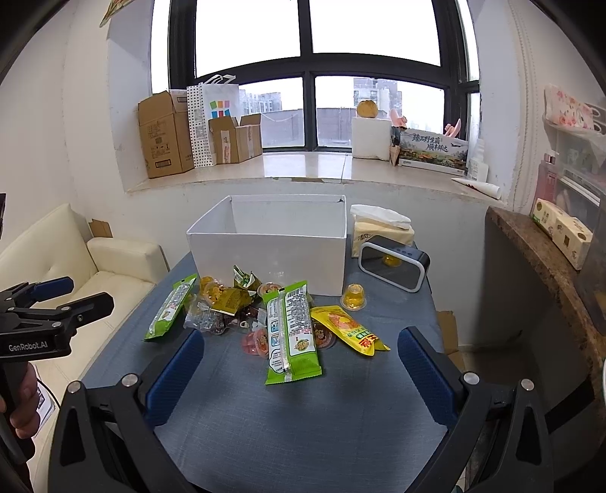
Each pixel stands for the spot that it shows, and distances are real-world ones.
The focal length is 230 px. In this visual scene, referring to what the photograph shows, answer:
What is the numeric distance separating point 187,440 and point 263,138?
1272mm

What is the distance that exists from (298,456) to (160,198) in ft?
2.973

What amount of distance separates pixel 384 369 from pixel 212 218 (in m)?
0.442

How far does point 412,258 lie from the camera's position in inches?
15.03

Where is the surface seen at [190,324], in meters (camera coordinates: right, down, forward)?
(-0.188, 0.107, 0.362)

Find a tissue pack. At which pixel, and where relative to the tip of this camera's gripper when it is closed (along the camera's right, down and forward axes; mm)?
(380,226), offset (169, -110, 334)

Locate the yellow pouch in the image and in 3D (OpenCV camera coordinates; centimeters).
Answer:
(350, 329), at (7.2, 9.3, 30.7)

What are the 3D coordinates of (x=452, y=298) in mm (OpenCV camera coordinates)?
(570, 134, 723)

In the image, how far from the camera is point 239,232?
23.81 inches

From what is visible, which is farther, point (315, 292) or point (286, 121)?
point (286, 121)

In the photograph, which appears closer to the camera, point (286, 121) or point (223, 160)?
point (223, 160)

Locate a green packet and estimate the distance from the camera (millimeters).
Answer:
[290,333], 301 millimeters

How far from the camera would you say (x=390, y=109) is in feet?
2.924

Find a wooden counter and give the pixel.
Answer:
(549, 261)

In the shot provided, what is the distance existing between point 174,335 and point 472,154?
41.64 inches

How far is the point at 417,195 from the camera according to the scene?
1.862 feet

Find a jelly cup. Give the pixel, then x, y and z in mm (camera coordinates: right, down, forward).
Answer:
(354, 296), at (93, 58, 381)

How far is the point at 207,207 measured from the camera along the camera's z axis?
2.429 feet

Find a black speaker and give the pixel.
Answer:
(394,262)

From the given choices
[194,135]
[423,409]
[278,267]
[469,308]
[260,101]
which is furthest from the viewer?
[260,101]

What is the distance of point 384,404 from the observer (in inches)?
9.49

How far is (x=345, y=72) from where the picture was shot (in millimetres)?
807

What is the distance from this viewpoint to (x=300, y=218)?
1.818 ft
